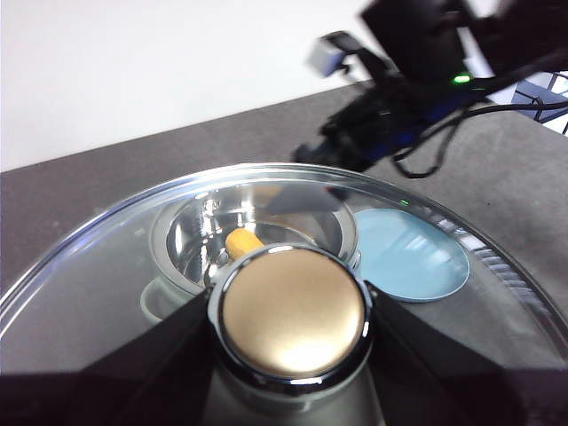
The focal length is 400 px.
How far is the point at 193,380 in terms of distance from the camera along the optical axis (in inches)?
3.91

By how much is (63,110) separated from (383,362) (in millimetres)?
815

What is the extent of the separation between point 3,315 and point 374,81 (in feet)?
1.093

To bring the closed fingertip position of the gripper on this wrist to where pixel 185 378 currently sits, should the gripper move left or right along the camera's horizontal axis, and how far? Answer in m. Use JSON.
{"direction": "left", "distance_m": 0.024}

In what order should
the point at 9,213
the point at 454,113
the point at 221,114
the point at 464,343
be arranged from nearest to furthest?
the point at 454,113
the point at 464,343
the point at 9,213
the point at 221,114

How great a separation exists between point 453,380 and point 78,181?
784 mm

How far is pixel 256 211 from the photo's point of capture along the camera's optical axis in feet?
0.699

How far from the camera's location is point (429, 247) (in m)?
0.608

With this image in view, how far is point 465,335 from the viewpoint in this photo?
51.3cm

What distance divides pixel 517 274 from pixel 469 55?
0.231 m

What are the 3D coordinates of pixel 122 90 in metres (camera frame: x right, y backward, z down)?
(-0.327, -0.785, -0.240)

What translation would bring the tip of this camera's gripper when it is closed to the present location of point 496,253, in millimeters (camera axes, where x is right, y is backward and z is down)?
(92, -48, -9)

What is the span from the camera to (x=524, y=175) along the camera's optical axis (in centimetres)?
78.8

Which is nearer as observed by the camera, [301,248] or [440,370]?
[440,370]

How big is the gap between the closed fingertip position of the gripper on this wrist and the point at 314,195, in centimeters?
10.0

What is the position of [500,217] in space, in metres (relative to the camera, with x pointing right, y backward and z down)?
(0.358, -0.690, 0.007)

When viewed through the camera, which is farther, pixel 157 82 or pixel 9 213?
pixel 157 82

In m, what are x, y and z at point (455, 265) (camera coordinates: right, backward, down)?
(0.238, -0.583, 0.075)

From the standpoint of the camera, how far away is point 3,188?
714mm

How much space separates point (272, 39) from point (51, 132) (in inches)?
19.22

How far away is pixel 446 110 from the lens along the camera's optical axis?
0.360 metres

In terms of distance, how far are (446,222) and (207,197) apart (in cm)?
12.0

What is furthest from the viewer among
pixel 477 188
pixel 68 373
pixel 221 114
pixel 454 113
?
pixel 221 114

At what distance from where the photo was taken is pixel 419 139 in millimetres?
388

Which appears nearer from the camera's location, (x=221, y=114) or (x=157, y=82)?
(x=157, y=82)

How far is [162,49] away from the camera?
0.782 m

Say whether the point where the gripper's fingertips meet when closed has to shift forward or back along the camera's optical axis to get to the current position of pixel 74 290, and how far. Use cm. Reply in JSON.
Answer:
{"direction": "forward", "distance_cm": 4.3}
